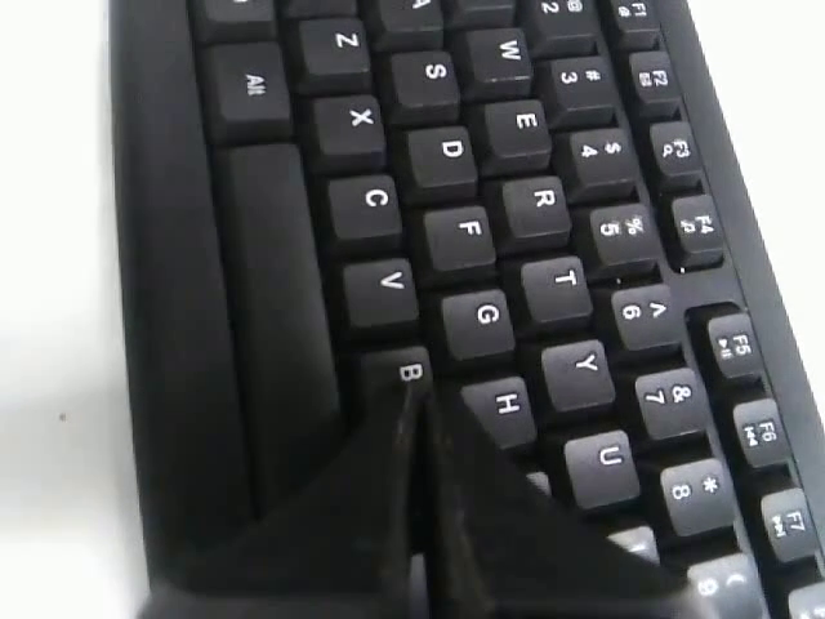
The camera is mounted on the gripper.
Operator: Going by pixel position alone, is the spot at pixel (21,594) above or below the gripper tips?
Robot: below
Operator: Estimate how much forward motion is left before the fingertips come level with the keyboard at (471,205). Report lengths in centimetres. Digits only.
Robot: 3.6
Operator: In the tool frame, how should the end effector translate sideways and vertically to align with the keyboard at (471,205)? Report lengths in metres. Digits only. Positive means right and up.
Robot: (0.012, 0.041)
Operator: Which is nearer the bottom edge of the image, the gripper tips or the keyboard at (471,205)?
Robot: the gripper tips
